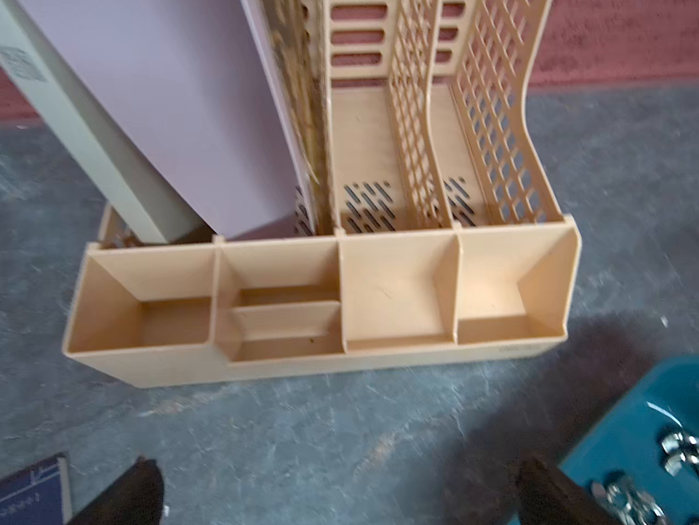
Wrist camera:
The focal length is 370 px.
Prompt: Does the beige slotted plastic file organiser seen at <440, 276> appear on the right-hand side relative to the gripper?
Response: Yes.

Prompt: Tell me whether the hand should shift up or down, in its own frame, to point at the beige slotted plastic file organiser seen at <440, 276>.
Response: In the gripper's own frame, pointing straight at the beige slotted plastic file organiser seen at <440, 276> requires the gripper to move down.

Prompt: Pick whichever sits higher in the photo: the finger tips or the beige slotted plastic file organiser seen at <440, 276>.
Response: In the photo, the beige slotted plastic file organiser seen at <440, 276> appears higher than the finger tips.

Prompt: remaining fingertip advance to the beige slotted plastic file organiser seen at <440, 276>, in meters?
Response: The approach depth from the fingertips to the beige slotted plastic file organiser seen at <440, 276> is about 0.190 m.

